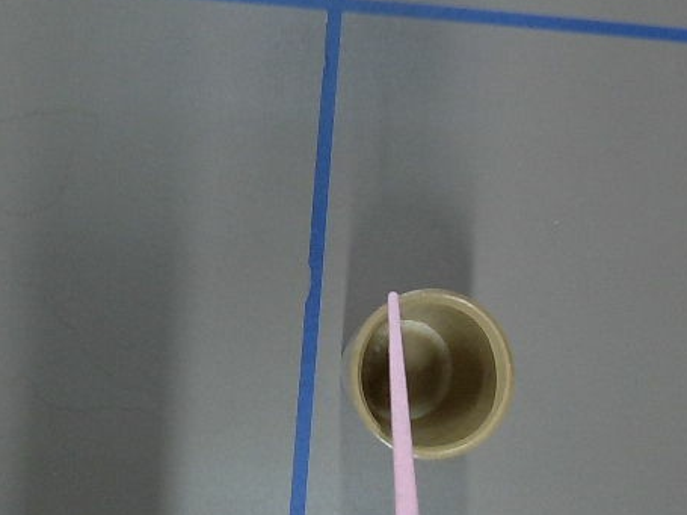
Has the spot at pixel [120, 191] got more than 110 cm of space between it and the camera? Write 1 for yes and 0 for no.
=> 0
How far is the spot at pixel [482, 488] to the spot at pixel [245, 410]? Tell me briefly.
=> ~17 cm
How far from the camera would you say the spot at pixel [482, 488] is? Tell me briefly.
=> Maybe 46 cm.
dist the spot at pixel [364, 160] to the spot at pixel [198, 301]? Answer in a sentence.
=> It comes to 15 cm.
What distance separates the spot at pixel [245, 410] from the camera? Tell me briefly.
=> Looks like 46 cm.
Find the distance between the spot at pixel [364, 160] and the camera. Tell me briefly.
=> Depth: 48 cm.
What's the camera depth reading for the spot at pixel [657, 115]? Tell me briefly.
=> About 49 cm.
